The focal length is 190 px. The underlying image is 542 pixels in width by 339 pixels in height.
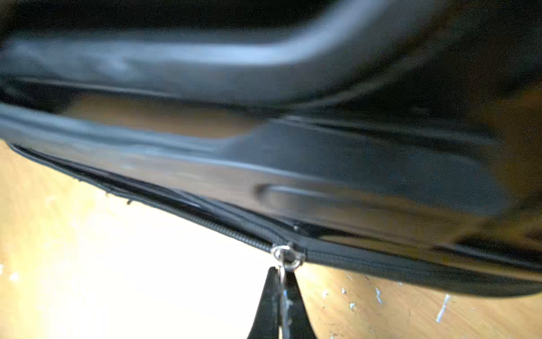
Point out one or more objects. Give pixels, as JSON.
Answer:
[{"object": "slider", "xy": [288, 256]}, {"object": "zipper", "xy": [235, 232]}]

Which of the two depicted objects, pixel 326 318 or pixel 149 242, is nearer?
pixel 326 318

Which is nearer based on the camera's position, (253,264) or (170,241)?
(253,264)

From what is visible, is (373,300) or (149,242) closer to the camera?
(373,300)

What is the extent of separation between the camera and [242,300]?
0.17 m

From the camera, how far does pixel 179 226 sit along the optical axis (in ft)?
0.68

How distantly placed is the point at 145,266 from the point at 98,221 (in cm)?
8.8

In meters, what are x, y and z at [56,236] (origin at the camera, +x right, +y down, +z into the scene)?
(-0.250, 0.073, 0.220)

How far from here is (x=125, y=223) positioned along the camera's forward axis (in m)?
0.22

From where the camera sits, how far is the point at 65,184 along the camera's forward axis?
25.5 cm

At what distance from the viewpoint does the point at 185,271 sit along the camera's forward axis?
0.18 m

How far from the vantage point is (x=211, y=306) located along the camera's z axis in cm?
16.6

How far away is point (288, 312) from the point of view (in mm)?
66

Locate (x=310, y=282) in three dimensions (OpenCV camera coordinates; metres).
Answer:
(0.035, 0.093, 0.166)

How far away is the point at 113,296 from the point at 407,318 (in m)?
0.26

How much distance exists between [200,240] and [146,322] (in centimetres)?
7.4

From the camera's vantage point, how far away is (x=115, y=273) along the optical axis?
0.19 m

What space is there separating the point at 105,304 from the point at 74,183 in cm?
16.6
